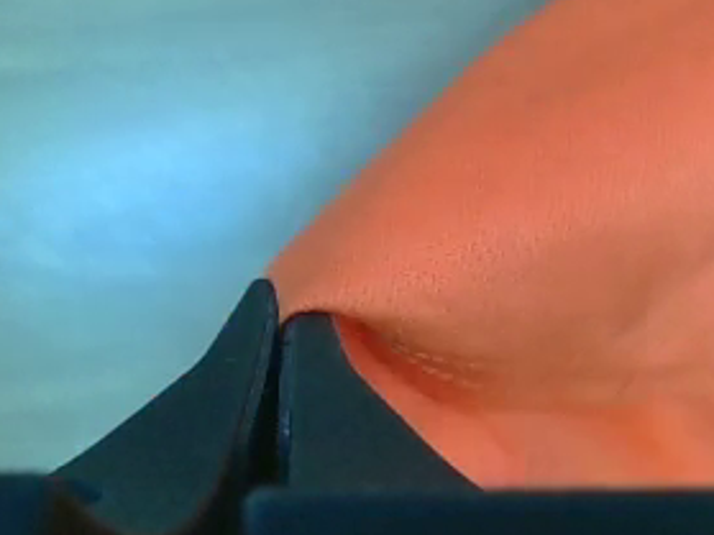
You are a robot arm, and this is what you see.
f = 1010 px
estimated depth of the spot at pixel (684,451) (inches): 10
the spot at pixel (541,326) z-depth (inches): 9
depth to the spot at pixel (582,285) (inches): 9
spatial distance the spot at pixel (244,436) to the spot at pixel (541,326) (inches): 6
nearer the camera, the spot at pixel (244,436) or the spot at pixel (541,308): spot at pixel (244,436)
distance the spot at pixel (582,285) to the spot at pixel (298,334) (inches): 5
depth difference (the spot at pixel (116,47) farther than the spot at pixel (298,334)) (inches): 5
real distance the spot at pixel (541,308) to the spot at pixel (684,451) (inches): 2
